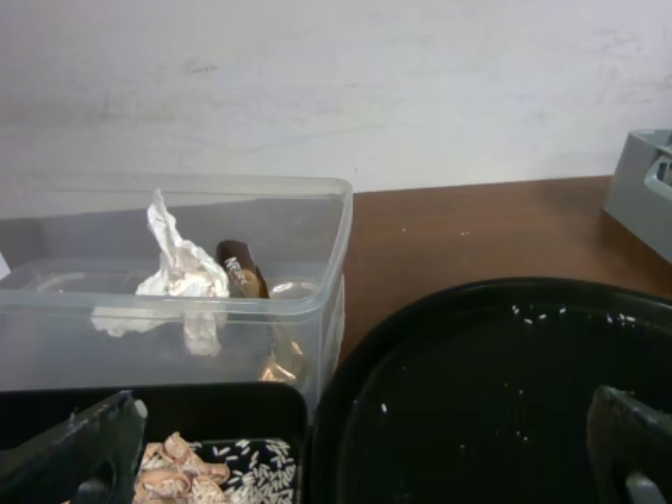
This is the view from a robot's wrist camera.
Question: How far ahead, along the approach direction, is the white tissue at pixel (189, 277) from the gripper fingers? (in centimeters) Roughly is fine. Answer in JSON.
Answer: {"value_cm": 23}

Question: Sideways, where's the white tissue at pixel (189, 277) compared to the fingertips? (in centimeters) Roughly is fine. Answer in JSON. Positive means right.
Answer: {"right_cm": -14}

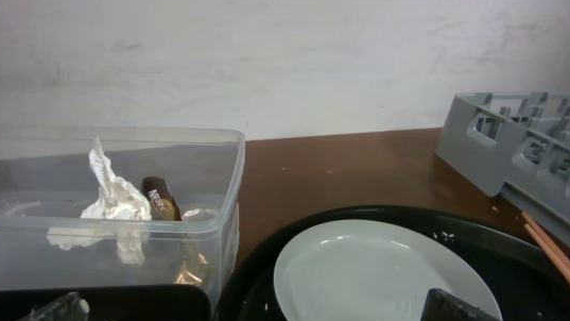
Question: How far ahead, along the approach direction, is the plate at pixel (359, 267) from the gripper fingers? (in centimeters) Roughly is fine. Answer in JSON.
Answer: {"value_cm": 20}

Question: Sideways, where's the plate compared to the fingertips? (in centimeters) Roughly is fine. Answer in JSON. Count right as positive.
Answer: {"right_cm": 10}

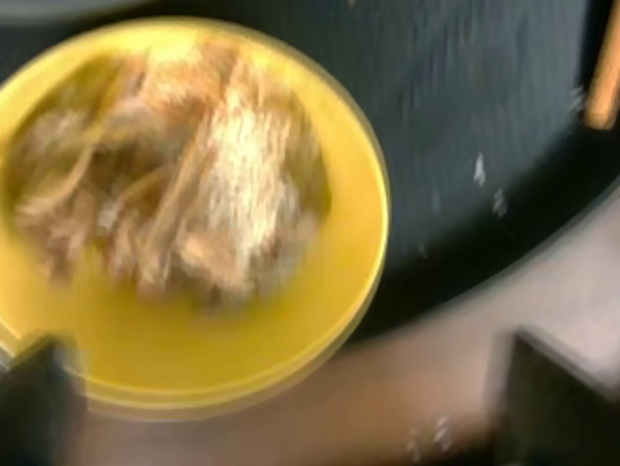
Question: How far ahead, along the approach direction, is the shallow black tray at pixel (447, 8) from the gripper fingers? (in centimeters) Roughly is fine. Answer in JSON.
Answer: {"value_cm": 13}

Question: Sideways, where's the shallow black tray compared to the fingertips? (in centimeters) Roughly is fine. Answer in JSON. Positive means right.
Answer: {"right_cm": 5}

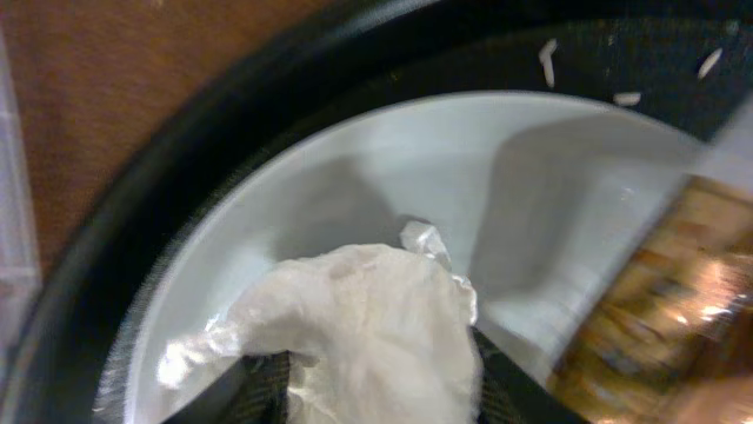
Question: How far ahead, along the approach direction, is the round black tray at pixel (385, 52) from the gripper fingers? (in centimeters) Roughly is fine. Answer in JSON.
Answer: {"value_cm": 3}

